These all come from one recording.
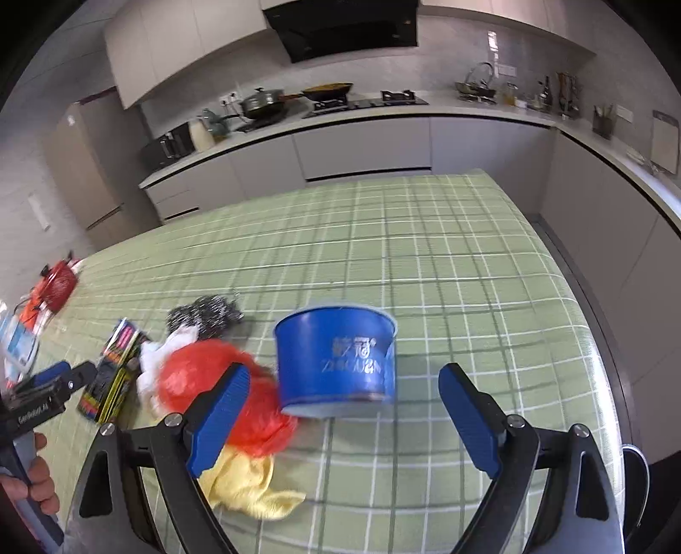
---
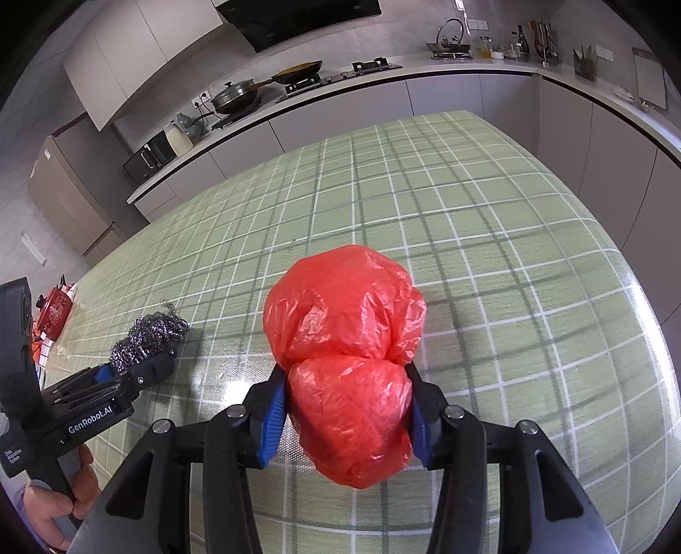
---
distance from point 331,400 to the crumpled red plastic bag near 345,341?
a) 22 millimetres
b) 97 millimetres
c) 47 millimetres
a
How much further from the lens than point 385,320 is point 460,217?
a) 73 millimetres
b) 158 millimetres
a
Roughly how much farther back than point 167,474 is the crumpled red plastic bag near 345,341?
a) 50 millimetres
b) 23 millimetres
a
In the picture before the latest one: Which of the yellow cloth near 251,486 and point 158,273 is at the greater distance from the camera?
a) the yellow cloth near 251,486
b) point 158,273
b
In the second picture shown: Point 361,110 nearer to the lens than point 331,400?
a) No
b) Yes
a
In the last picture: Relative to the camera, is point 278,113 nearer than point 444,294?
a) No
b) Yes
a
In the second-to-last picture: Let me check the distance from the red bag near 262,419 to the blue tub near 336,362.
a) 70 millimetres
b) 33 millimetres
a
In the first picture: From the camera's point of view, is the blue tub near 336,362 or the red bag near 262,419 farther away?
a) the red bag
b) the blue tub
a
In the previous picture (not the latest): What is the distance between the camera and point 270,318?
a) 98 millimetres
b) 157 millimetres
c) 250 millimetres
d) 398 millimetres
c
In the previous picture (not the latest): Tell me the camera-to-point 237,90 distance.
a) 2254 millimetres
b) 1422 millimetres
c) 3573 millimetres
b
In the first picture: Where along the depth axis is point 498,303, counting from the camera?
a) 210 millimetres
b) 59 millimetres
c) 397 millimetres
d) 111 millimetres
a
